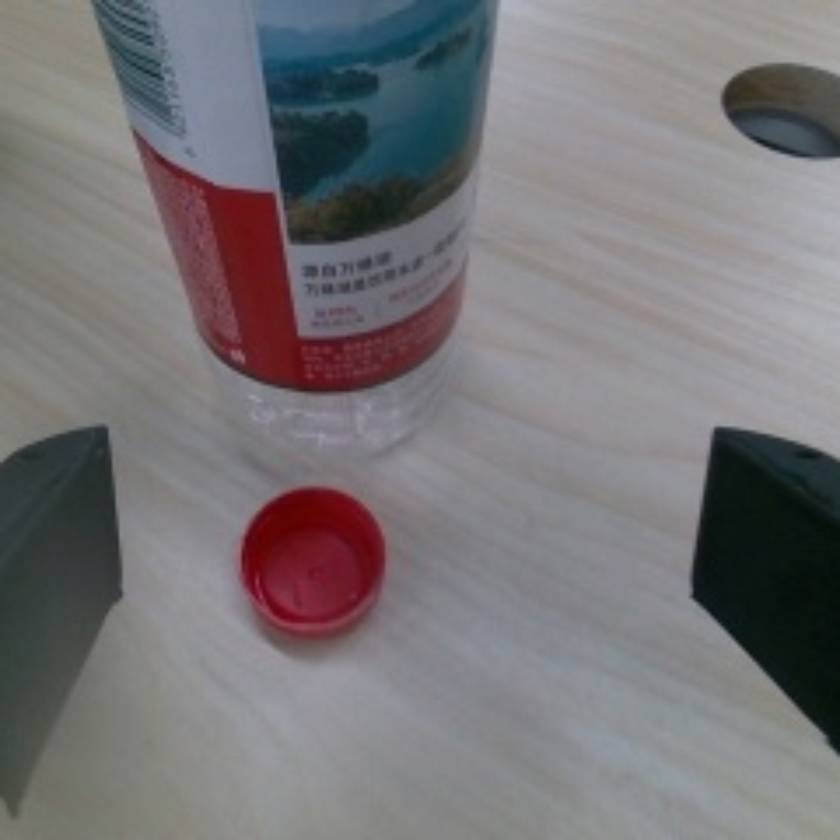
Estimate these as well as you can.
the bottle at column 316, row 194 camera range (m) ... 0.123
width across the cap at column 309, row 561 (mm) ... 33
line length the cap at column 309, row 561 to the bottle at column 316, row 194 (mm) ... 89
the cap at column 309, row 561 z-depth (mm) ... 178
